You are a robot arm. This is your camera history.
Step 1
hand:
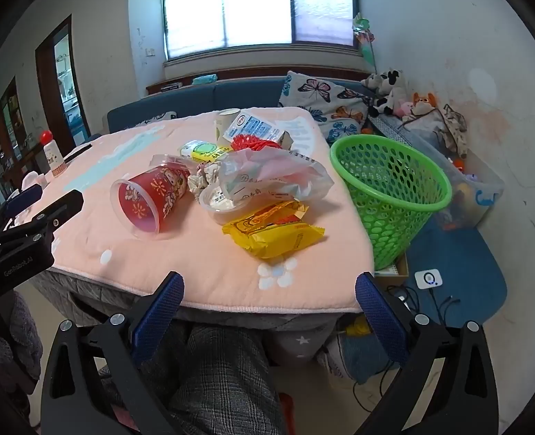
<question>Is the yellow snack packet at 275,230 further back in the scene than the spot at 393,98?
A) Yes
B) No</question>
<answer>B</answer>
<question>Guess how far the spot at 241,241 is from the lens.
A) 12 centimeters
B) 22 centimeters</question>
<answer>B</answer>
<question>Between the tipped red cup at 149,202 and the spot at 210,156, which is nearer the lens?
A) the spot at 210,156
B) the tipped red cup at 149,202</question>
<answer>B</answer>
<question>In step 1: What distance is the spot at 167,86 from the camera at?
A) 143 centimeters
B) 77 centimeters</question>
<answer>A</answer>
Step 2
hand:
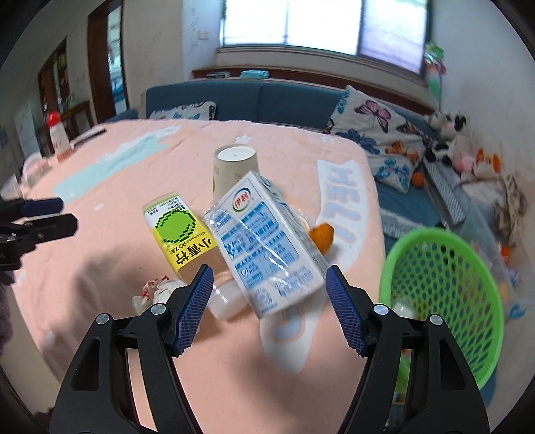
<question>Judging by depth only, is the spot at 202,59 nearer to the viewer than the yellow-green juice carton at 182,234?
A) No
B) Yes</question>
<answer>A</answer>
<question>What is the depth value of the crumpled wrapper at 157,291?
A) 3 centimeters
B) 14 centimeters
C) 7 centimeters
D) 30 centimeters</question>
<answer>B</answer>
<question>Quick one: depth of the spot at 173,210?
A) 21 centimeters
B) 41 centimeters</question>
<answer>A</answer>
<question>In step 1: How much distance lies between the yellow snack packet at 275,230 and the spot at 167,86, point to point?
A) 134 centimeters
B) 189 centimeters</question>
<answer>B</answer>
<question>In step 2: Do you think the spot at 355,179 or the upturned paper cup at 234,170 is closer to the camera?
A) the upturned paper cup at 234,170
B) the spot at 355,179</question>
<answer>A</answer>
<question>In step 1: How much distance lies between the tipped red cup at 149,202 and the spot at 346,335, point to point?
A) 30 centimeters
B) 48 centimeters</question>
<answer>B</answer>
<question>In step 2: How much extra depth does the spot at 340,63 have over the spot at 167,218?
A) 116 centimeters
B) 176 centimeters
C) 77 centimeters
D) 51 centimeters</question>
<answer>A</answer>
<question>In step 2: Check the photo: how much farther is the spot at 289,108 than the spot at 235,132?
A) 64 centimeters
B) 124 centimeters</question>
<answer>A</answer>
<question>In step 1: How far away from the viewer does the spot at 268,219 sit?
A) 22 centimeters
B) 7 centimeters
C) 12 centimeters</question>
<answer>A</answer>
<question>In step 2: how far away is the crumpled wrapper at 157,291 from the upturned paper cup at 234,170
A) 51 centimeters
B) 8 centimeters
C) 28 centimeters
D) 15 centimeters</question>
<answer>D</answer>
